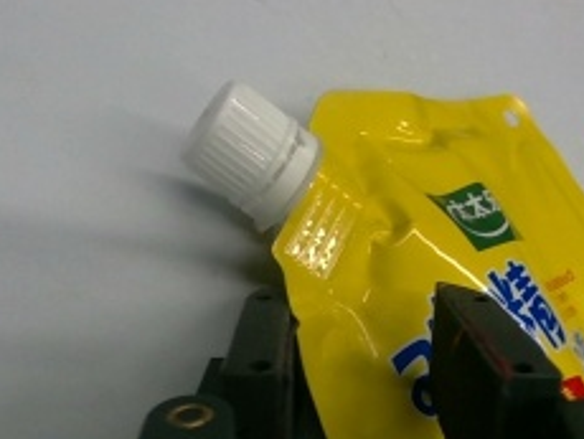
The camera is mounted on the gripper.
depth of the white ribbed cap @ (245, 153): 9 cm
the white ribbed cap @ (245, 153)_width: 2 cm
